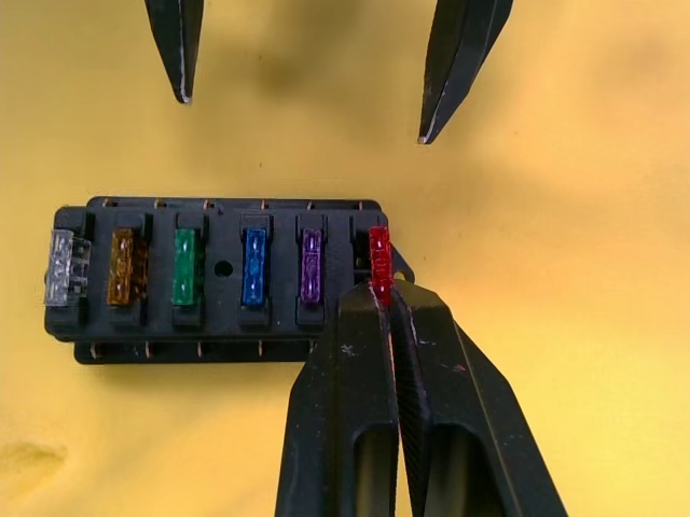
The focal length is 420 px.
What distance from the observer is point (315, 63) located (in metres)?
0.157

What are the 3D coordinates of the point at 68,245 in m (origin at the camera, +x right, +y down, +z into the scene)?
(-0.073, -0.003, 0.110)

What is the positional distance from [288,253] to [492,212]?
0.264ft

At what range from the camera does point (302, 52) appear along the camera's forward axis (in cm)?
15.7

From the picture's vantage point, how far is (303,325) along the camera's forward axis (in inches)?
4.57

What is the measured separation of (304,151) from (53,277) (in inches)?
3.43

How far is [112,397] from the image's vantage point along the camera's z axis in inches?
5.23

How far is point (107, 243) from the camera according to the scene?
11.5cm

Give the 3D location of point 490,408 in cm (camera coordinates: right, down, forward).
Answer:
(2.1, 2.3, 6.2)

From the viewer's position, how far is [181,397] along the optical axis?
0.135 meters

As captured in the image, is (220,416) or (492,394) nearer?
(492,394)

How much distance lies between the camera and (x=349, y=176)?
15.3 centimetres

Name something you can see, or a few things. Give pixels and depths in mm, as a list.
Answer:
- red fuse [380, 250]: 108 mm

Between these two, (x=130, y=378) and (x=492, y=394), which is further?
(x=130, y=378)

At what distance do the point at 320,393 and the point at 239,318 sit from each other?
0.055m

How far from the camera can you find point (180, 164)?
0.482ft

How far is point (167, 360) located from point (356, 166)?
9.0 centimetres
